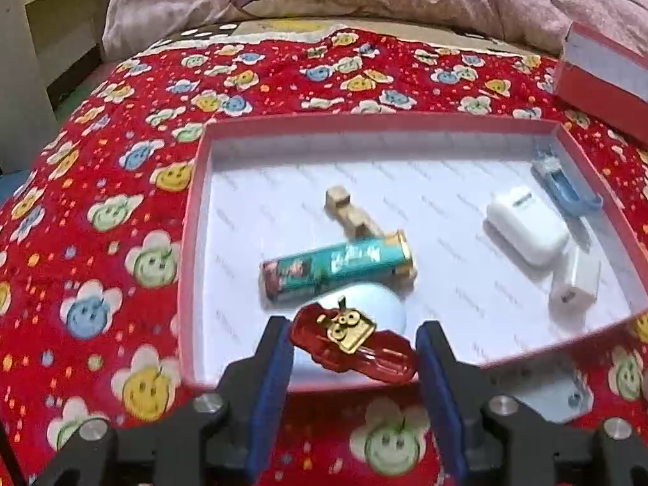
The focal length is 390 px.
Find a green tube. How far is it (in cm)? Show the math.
Position in the image: (336, 269)
Edges: (260, 286), (411, 251)
Apparent span = sqrt((411 - 260)^2 + (286 - 251)^2) = 155 px
Real span: about 8.1 cm
Depth = focal length * real span / apparent span = 390 * 8.1 / 155 = 20.4 cm
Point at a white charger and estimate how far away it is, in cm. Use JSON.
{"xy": [576, 285], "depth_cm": 20.2}
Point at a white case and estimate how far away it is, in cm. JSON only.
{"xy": [528, 224], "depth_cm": 22.8}
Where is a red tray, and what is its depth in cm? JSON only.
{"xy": [189, 240], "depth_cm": 19.3}
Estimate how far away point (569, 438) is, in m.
0.068
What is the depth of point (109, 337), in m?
0.179
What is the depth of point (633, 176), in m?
0.314
